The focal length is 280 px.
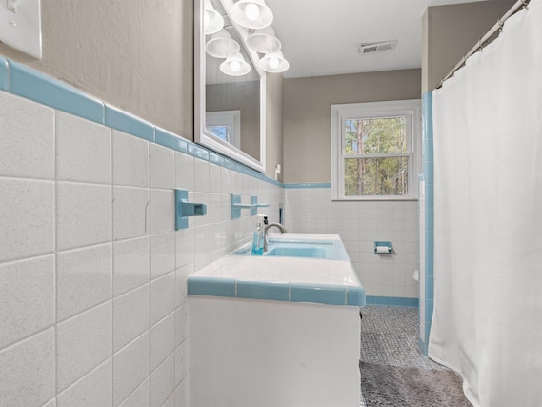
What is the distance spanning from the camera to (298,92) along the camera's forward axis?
3101 millimetres

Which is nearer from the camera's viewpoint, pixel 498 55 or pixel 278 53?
pixel 498 55

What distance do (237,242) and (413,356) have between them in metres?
1.48

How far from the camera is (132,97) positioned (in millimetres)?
693

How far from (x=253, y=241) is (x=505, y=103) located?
1276mm

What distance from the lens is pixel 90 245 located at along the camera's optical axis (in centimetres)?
54

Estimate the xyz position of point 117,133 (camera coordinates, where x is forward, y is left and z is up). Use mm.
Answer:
(615, 327, 149)

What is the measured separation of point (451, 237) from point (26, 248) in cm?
191

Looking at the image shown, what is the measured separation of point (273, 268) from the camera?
1.01 m

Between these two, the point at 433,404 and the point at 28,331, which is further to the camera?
the point at 433,404

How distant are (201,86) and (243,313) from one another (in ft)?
2.57

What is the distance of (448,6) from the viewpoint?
197cm

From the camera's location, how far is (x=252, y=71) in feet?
5.80

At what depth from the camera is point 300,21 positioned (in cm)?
215

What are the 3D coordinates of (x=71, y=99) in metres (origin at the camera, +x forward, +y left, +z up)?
(0.51, 0.35, 0.18)

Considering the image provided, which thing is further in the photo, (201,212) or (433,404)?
(433,404)

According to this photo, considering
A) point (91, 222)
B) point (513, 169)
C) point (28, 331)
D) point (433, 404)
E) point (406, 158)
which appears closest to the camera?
point (28, 331)

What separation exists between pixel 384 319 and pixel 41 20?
9.19 ft

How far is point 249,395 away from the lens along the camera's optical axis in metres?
0.83

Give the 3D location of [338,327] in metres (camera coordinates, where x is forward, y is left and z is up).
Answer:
(0.78, -0.19, -0.34)

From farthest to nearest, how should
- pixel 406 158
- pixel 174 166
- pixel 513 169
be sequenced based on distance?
pixel 406 158 > pixel 513 169 > pixel 174 166

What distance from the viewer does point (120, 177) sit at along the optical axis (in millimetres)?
619

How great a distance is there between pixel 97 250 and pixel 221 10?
1.18 metres
